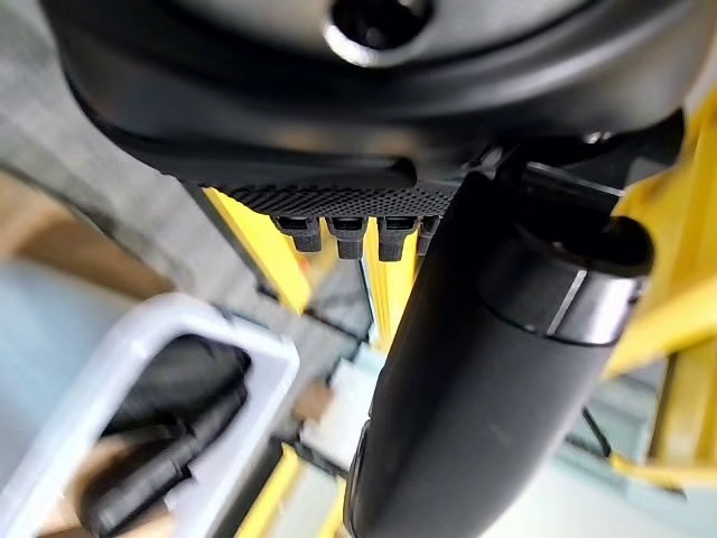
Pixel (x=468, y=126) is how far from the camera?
around 4.9 centimeters

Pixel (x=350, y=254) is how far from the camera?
around 15.2 centimeters

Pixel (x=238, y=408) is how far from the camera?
around 66.8 centimeters

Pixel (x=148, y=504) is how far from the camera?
around 51.6 centimeters

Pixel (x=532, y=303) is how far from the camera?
around 4.8 centimeters

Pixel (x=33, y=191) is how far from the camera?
around 48.2 centimeters

